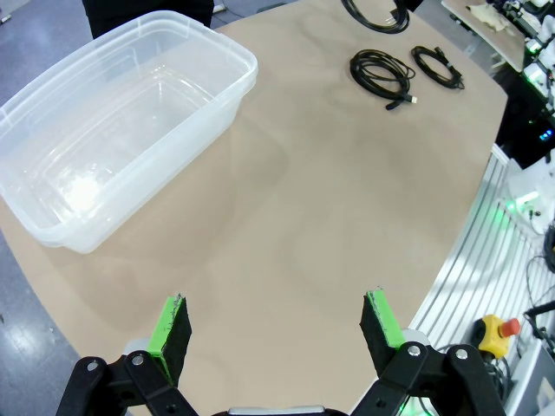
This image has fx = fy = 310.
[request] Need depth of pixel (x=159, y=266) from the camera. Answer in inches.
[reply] About 13.8in.
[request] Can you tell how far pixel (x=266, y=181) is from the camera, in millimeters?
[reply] Somewhere near 429mm.
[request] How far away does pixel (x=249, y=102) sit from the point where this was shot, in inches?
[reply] It's 19.0in away.
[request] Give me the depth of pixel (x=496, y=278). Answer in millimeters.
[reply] Pixel (x=496, y=278) sits about 645mm away.
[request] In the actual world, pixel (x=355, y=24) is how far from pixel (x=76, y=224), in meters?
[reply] Around 0.752m, point to point.
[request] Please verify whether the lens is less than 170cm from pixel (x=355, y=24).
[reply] Yep
